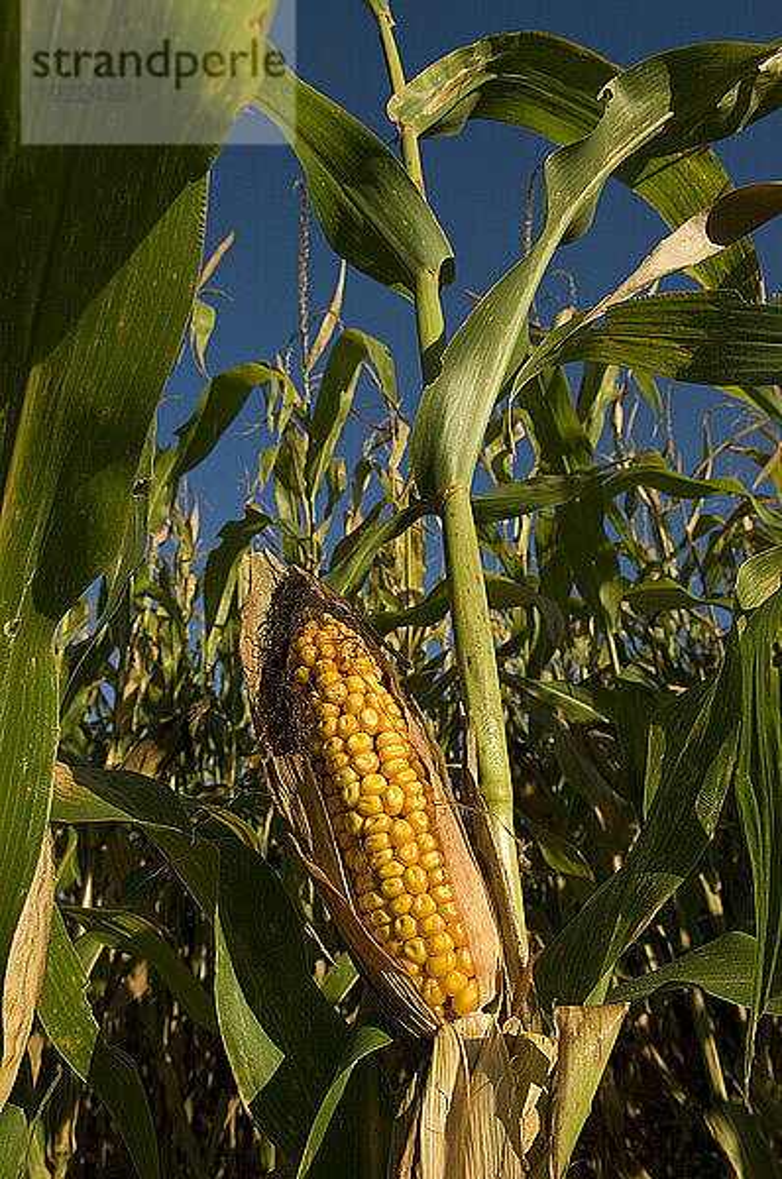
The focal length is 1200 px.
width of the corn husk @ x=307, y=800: 69 mm
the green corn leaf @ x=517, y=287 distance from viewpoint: 520 mm
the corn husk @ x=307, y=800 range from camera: 490 mm
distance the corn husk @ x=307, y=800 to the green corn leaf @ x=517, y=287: 237 mm
